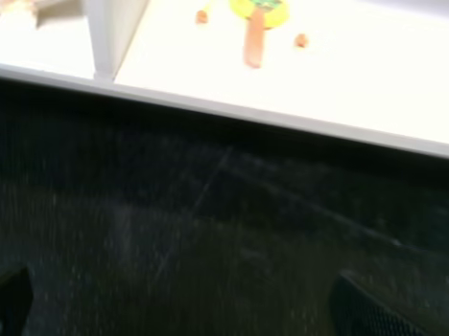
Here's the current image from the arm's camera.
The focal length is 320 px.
Compute the lateral displacement of the rattle toy seen at (256, 19) from the center of the fingertips. A rough figure will do.

51 mm right.

In this picture, how far from the camera is the rattle toy seen at (256, 19)? A rough figure will do.

~226 mm.

